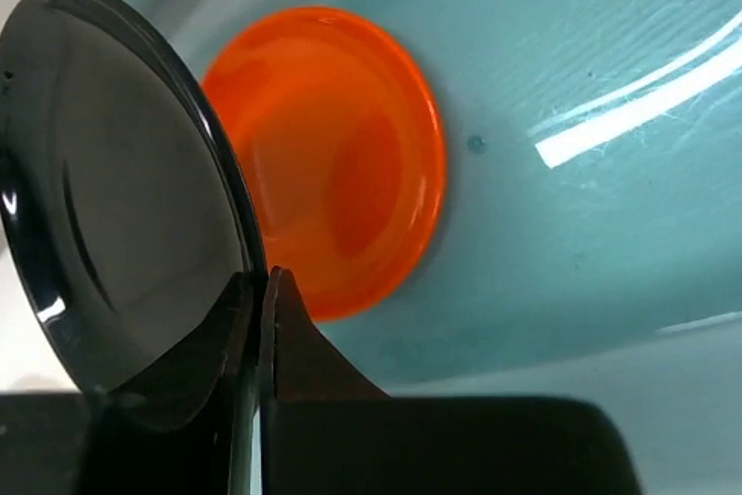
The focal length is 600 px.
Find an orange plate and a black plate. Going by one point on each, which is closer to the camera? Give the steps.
Orange plate: pixel (325, 110), depth ≈ 29.1 cm
Black plate: pixel (126, 213), depth ≈ 20.0 cm
Compare the depths: 20.0 < 29.1
Closer to the camera: black plate
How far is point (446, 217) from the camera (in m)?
0.268
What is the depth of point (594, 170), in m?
0.232
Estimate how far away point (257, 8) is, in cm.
29.6
